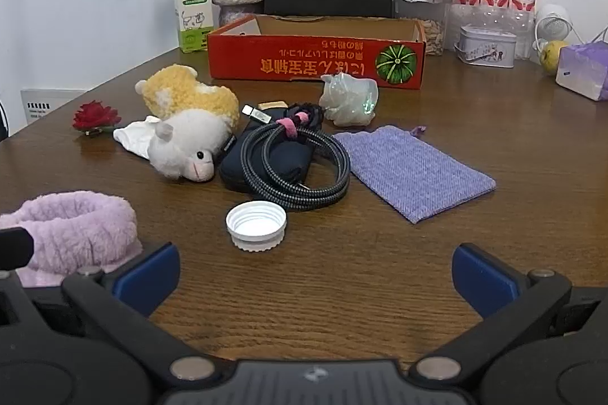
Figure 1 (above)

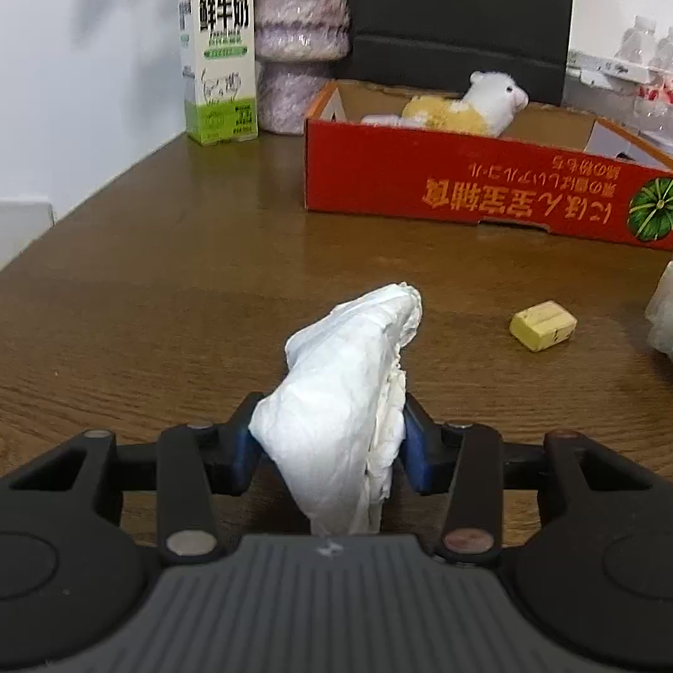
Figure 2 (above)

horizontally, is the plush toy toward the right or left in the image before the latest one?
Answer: left
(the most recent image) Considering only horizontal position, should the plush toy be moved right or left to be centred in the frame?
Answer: left
